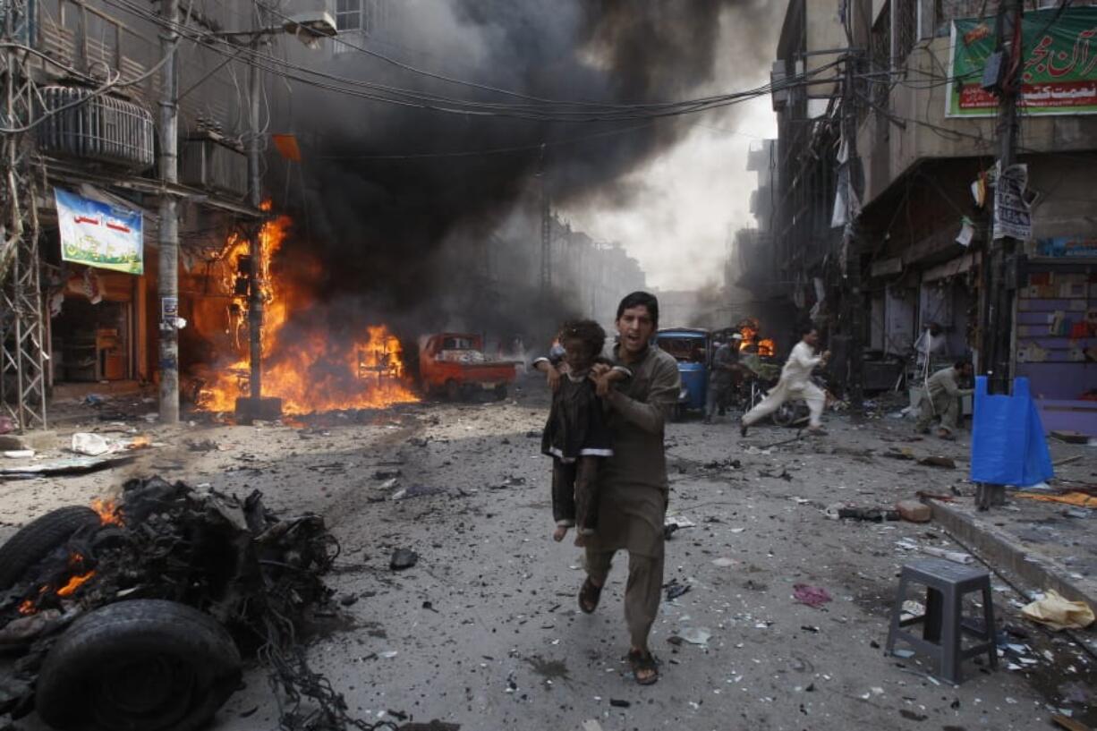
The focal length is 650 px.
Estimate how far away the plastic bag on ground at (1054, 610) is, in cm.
347.9
